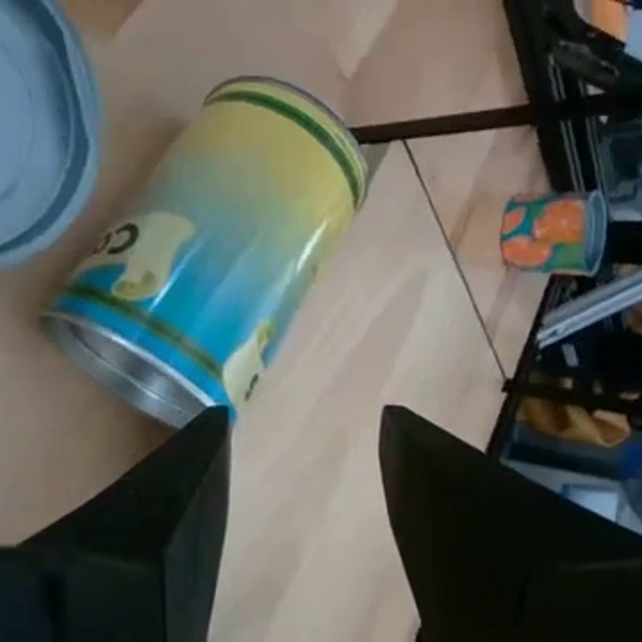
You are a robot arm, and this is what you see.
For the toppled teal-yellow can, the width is 57 mm.
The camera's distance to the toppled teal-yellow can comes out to 158 mm.
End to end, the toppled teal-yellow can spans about 118 mm.
